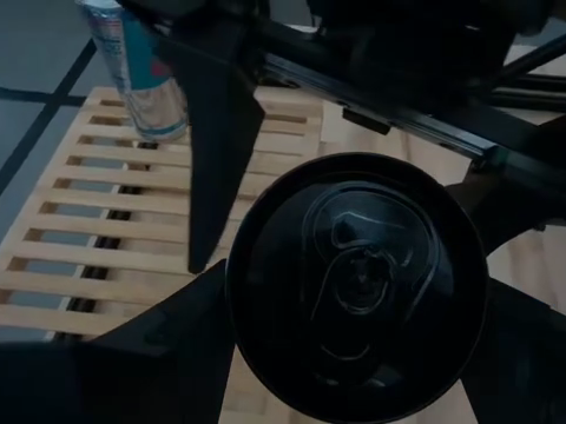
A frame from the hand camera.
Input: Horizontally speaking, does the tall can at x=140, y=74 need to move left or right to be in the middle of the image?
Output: right
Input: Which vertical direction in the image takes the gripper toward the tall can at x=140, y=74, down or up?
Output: up
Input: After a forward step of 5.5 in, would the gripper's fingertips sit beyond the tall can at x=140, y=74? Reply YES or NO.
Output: NO.
